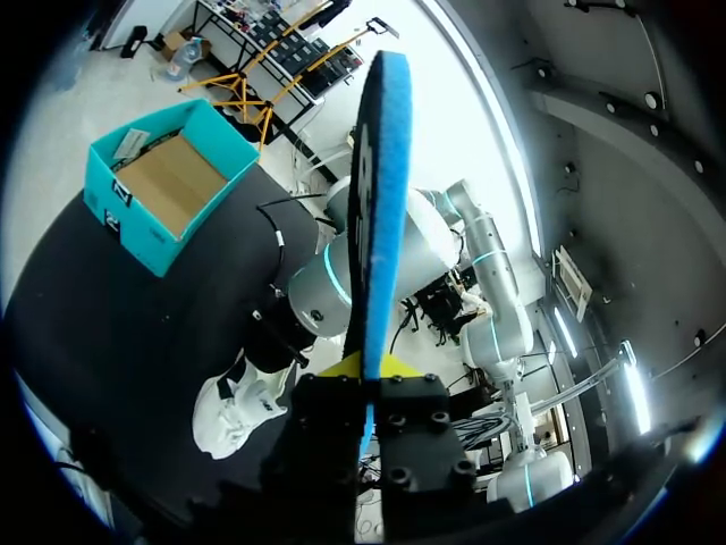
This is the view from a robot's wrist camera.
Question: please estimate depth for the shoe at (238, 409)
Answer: 29.1 cm.

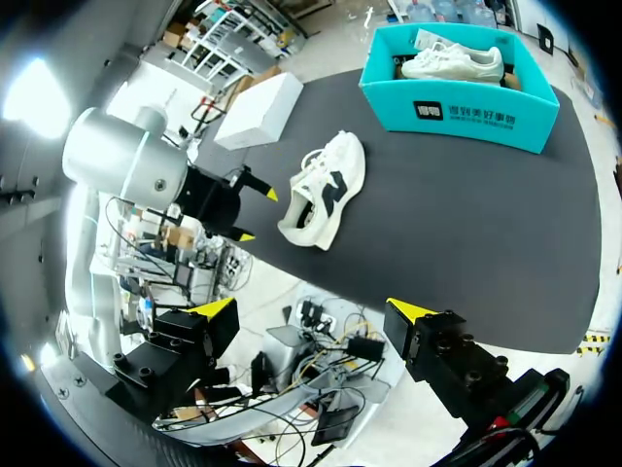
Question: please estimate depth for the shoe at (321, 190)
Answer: 40.4 cm.

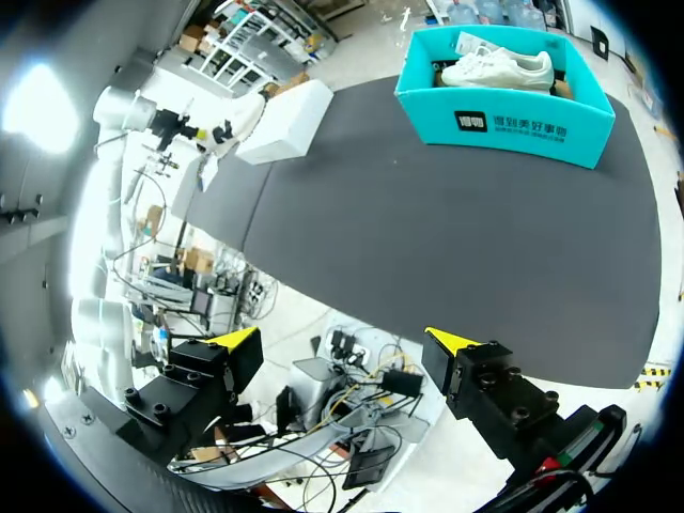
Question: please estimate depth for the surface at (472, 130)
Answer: 33.0 cm.

